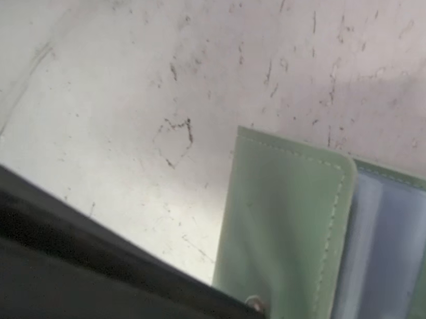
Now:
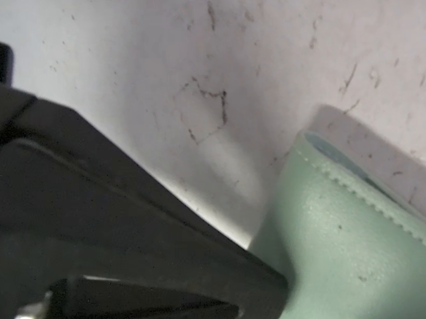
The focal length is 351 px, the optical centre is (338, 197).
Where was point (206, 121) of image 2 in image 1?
[178, 147]
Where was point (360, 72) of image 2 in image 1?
[274, 65]
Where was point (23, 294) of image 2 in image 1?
moved
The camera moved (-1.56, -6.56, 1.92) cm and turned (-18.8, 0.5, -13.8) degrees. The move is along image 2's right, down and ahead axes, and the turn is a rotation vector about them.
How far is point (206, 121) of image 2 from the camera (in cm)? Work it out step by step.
In image 1: (178, 147)
Lens distortion: small, but non-square pixels can throw off triangulation
Estimated depth ~ 12.8 cm
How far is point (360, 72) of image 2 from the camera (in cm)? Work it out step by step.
In image 1: (274, 65)
Lens distortion: small, but non-square pixels can throw off triangulation
Estimated depth ~ 10.0 cm
